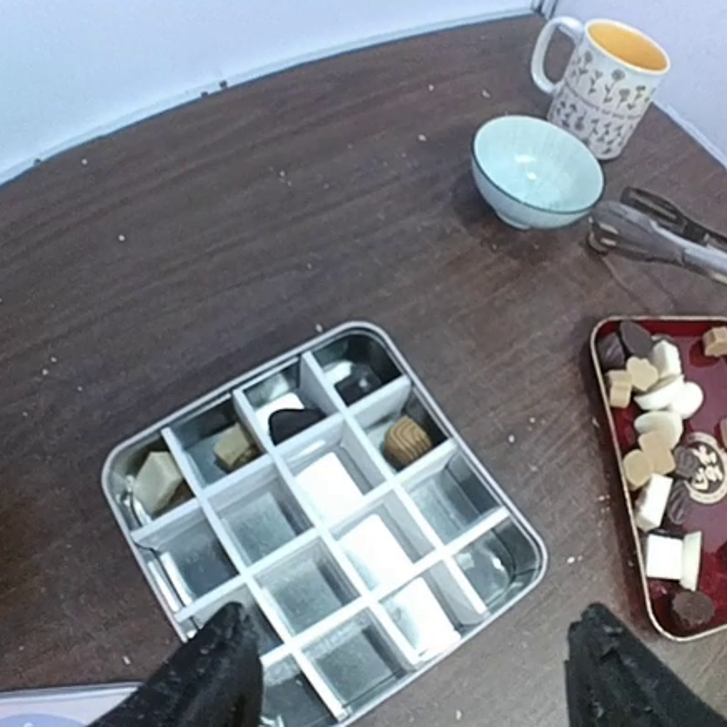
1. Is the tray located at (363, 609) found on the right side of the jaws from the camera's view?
no
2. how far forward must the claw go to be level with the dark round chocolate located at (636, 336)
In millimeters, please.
304
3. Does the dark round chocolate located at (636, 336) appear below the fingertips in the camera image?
no
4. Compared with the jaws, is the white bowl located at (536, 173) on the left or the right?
right
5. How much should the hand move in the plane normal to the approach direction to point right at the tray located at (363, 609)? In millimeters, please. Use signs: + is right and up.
-25, -139
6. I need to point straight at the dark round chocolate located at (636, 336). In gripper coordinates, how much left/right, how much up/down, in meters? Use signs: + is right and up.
0.168, -0.073
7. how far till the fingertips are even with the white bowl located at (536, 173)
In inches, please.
16.6
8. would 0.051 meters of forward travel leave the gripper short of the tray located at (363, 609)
yes
